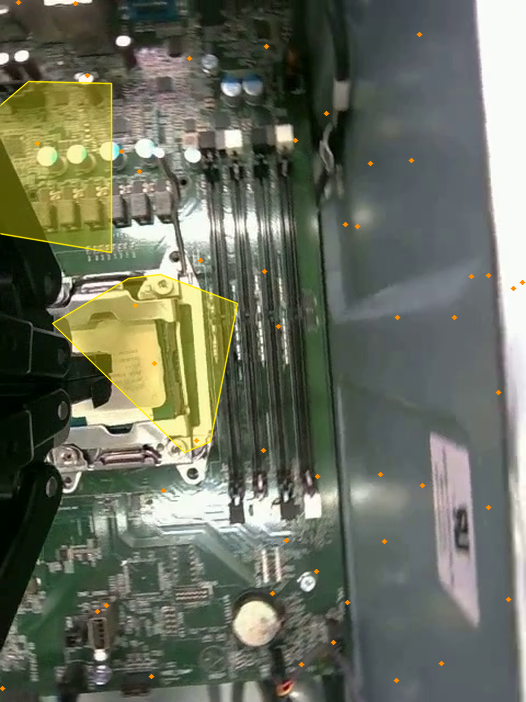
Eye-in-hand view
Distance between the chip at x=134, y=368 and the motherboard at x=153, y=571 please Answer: approx. 9.1 cm
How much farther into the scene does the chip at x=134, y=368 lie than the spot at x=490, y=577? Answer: approx. 11.2 cm
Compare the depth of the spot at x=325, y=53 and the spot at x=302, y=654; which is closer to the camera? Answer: the spot at x=325, y=53
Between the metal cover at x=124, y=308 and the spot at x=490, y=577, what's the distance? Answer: approx. 15.1 cm
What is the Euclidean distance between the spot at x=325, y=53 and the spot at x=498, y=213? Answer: approx. 12.4 cm
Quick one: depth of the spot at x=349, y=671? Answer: approx. 18.7 cm
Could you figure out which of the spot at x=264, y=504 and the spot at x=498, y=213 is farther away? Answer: the spot at x=264, y=504
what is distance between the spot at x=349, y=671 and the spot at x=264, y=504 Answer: approx. 8.4 cm
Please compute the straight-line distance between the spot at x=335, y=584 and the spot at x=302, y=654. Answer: approx. 3.5 cm
